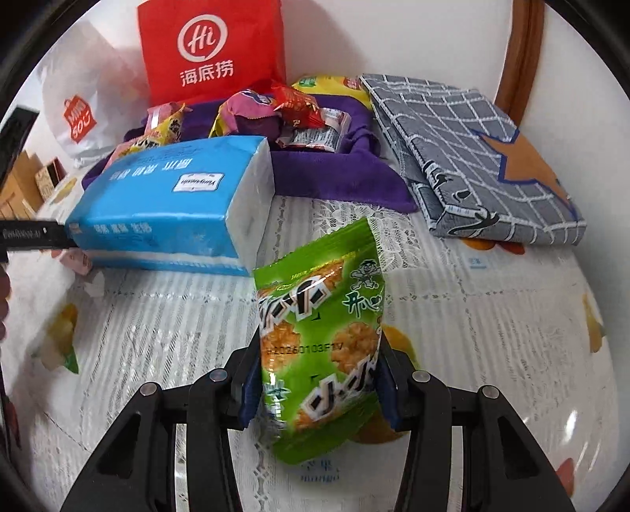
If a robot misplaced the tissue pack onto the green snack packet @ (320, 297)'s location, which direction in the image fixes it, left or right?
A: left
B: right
A
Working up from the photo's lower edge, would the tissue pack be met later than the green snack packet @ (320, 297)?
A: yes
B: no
A
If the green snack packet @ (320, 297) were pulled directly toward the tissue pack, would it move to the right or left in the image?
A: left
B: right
A
